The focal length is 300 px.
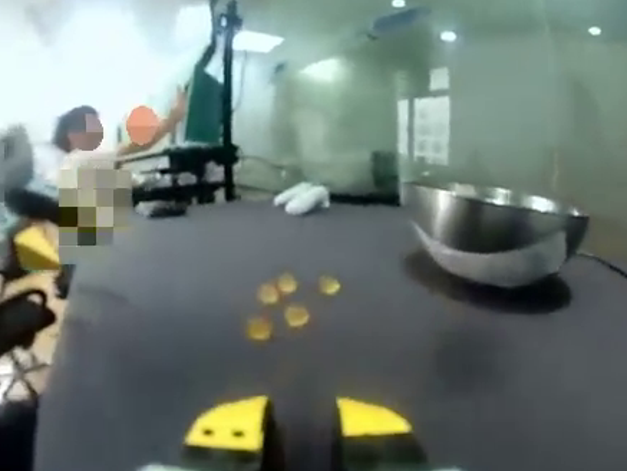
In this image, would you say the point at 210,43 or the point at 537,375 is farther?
the point at 210,43

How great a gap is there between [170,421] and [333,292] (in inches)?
6.93

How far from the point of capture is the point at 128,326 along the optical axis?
190 millimetres

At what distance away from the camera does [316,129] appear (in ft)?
3.530

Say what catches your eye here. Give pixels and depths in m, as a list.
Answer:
- candies [297, 316]: 0.215 m
- bowl [497, 237]: 0.202 m

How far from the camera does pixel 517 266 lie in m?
0.202

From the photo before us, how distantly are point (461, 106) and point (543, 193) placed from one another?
267mm

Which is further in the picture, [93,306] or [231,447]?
[93,306]

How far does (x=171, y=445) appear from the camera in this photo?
97 millimetres

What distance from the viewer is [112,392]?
4.80 inches

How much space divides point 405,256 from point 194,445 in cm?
33.8

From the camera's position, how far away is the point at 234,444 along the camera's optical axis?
0.221 feet

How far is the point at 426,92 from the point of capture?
65.5 cm

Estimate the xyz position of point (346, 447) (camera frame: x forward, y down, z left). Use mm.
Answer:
(71, 60, -10)

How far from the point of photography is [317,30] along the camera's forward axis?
0.934 metres

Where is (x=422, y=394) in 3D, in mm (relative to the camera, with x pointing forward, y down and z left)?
(135, 82, -58)

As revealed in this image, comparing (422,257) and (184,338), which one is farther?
(422,257)

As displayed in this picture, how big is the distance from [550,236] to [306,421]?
0.212m
